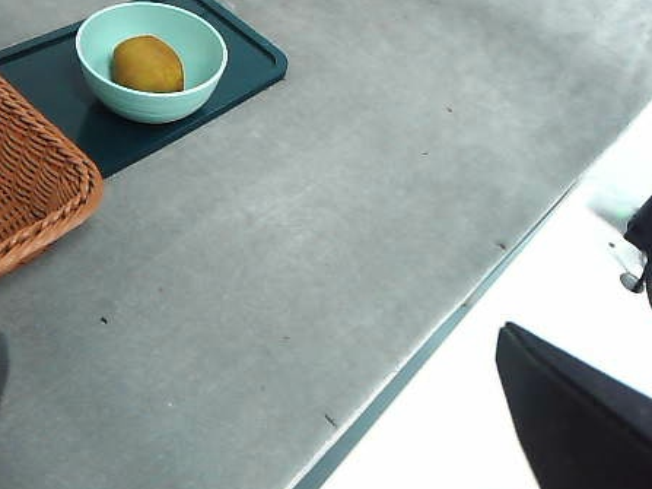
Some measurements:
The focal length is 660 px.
How far are the pincers' tips from the single orange-yellow fruit (cm)?
44.0
